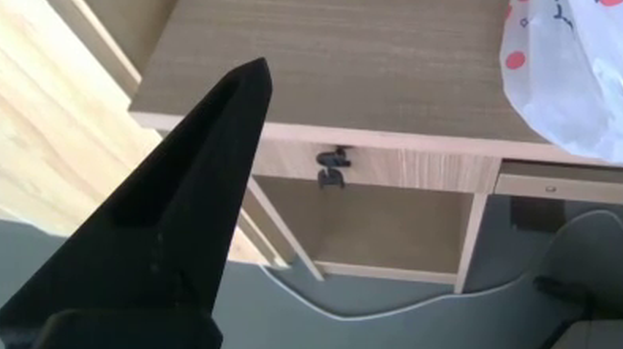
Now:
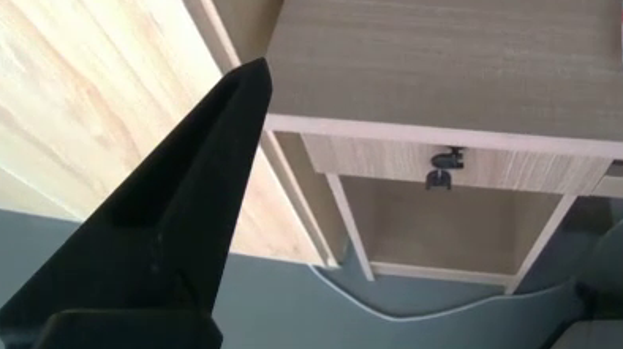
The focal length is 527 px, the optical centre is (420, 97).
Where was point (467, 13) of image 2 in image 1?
[358, 11]
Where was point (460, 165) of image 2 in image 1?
[347, 163]
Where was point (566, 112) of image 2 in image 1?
[443, 110]
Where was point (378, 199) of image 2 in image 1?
[325, 199]
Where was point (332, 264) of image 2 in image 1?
[281, 264]
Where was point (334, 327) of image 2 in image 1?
[281, 327]
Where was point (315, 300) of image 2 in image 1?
[264, 300]
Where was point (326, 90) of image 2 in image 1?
[206, 89]
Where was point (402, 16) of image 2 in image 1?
[293, 15]
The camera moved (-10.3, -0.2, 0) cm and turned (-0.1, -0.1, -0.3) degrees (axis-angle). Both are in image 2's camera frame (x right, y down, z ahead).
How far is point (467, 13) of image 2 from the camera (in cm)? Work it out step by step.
In image 1: (358, 11)
Lens distortion: small
With the camera's turn undone = (358, 11) rotated by (0.1, 0.1, 0.3) degrees = (359, 10)
Parallax in x = 359 - 467 = -108 px
Pixels from centre = 359 - 420 = -61 px
Depth = (focal length × move right - pixels from centre × move ahead) / parallax = (527 × (-10.3) - (-61) × 0) / (-108) = (-5428.1 - 0) / (-108) = -5428.1 / (-108) = 50.3 cm
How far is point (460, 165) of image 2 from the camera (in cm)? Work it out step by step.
In image 1: (347, 163)
Lens distortion: small
With the camera's turn undone = (347, 163) rotated by (0.1, 0.1, 0.3) degrees = (348, 162)
Parallax in x = 348 - 460 = -112 px
Pixels from centre = 348 - 420 = -72 px
Depth = (focal length × move right - pixels from centre × move ahead) / parallax = (527 × (-10.3) - (-72) × 0) / (-112) = (-5428.1 - 0) / (-112) = -5428.1 / (-112) = 48.5 cm
